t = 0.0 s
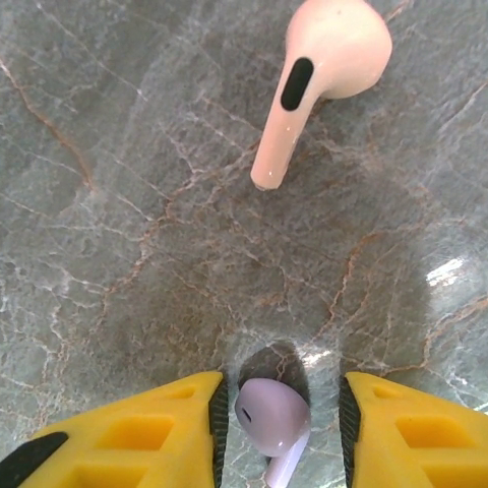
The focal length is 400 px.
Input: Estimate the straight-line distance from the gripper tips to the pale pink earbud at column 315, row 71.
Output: 7.0 cm
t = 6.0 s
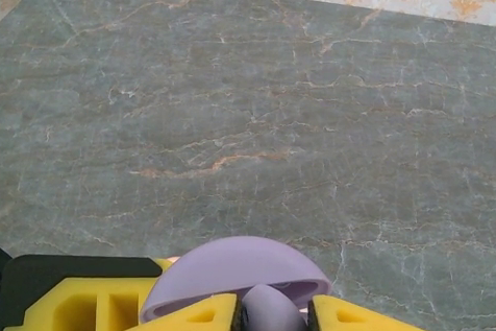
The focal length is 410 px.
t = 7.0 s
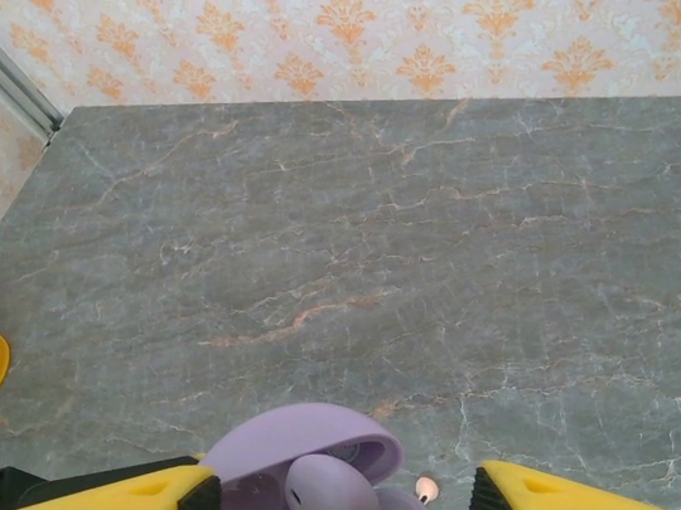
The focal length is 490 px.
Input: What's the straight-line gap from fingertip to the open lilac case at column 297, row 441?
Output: 1.1 cm
